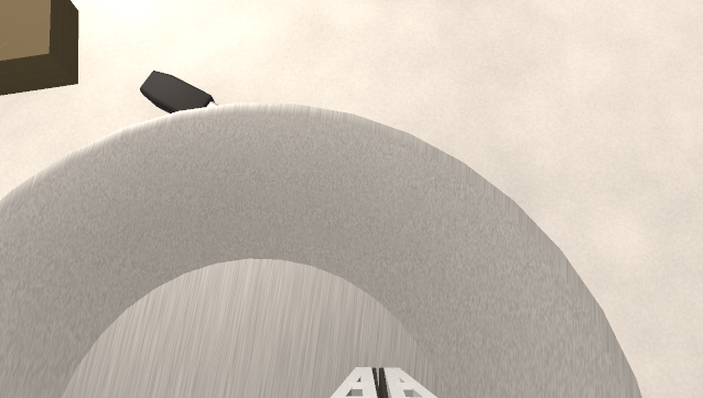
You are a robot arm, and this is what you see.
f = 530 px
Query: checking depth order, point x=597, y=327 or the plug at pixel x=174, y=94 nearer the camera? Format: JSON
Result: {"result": "point x=597, y=327"}
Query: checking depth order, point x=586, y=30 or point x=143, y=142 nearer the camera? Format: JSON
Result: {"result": "point x=143, y=142"}
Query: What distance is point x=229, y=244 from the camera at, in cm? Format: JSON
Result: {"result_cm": 14.5}
